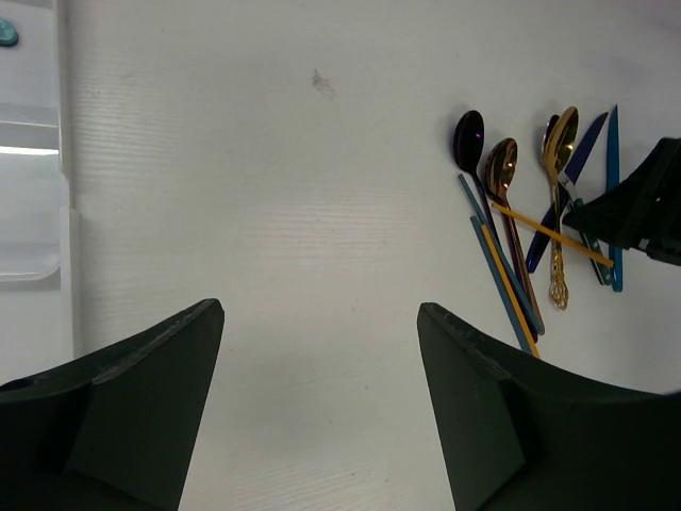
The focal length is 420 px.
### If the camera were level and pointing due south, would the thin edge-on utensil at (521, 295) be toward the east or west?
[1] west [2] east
1

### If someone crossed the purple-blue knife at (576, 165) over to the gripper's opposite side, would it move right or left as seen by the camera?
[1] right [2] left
2

